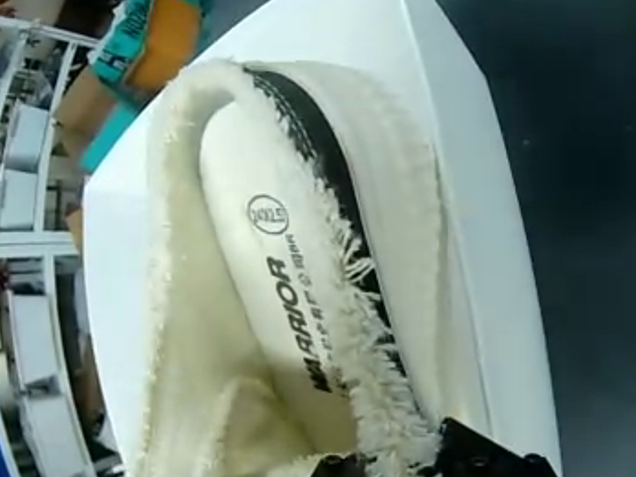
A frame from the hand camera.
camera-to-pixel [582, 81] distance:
188 mm
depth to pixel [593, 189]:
182 mm
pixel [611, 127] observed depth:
176 mm
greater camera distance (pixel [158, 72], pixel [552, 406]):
Pixel [158, 72]
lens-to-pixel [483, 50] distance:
230 mm
